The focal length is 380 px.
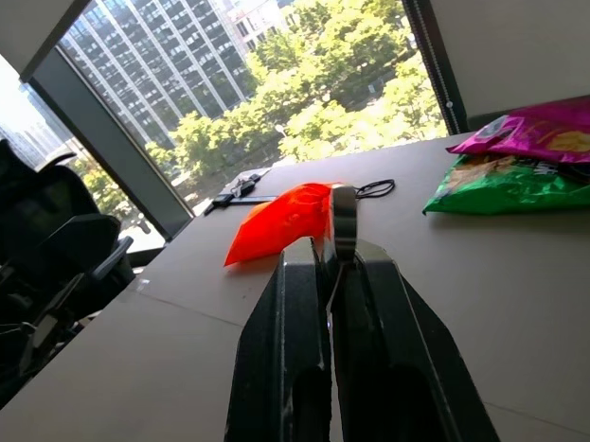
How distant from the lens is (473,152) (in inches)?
17.80

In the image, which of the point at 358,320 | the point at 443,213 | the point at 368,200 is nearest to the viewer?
the point at 358,320

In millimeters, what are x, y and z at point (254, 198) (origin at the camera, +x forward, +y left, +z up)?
(771, 85, 46)

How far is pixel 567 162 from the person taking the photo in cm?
35.2

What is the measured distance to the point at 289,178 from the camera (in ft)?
2.538

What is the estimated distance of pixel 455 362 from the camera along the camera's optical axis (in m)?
0.061

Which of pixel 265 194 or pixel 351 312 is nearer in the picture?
pixel 351 312

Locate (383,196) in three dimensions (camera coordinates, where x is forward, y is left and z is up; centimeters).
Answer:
(52.9, -12.6, 3.4)

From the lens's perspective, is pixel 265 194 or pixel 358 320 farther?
pixel 265 194

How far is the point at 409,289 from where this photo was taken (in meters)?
0.072

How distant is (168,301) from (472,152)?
51.5cm

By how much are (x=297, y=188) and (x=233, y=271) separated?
0.169 metres

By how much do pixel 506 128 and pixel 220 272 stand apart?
449 mm

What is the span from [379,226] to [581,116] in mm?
247

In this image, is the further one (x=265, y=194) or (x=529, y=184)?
(x=265, y=194)

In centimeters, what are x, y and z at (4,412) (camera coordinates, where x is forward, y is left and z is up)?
(61.1, 49.5, -32.6)

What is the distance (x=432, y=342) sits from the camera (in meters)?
0.062

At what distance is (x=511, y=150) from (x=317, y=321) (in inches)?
16.59

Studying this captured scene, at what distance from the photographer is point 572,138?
374mm

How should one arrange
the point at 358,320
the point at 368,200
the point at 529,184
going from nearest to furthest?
1. the point at 358,320
2. the point at 529,184
3. the point at 368,200

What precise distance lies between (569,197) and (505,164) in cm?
7.4

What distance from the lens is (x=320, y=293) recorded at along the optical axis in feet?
0.237

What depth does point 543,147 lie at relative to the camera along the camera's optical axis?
0.380 metres
